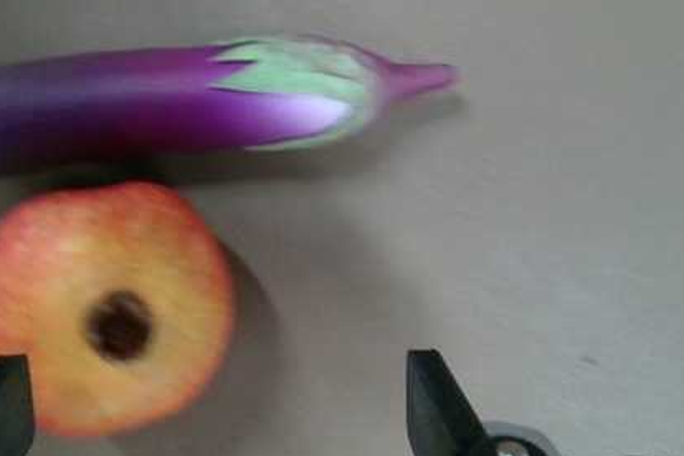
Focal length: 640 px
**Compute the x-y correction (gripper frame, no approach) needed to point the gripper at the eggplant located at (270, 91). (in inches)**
0.5 right and 2.9 up

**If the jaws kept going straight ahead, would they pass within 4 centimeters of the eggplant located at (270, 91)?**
nope

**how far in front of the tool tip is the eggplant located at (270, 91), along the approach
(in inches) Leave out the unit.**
1.9

